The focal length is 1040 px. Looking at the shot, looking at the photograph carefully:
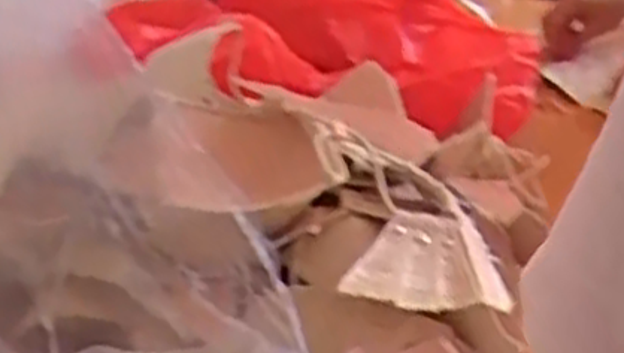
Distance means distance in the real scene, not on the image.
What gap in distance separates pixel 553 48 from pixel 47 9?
66.8 cm

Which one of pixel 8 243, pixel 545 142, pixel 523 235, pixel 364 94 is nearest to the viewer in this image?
pixel 8 243

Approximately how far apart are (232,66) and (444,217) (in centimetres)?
28.0

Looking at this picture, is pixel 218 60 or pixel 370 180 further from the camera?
pixel 218 60

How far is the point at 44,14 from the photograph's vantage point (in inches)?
25.27

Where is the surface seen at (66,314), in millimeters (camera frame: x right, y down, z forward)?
(-157, 89, 675)

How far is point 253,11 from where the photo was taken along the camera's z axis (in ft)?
2.899

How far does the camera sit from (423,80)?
89.3 cm

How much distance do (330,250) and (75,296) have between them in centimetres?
17.3

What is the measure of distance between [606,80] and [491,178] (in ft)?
1.132

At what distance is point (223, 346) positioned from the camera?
58.7cm

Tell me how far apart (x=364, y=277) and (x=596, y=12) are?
2.197 feet

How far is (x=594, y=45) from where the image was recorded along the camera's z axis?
116.0 centimetres

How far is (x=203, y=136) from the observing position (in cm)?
67.8

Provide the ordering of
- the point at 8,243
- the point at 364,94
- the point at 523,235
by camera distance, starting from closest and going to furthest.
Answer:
the point at 8,243 → the point at 523,235 → the point at 364,94

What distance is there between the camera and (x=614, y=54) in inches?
45.84

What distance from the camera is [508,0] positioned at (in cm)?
131.5

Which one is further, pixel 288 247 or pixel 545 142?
pixel 545 142

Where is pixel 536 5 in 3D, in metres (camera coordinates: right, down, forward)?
(0.292, -0.222, 1.348)

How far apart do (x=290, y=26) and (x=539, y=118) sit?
13.51 inches

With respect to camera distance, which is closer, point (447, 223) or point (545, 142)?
point (447, 223)

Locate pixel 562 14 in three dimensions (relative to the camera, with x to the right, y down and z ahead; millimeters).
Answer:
(289, -187, 1198)

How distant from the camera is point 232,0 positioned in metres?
0.874
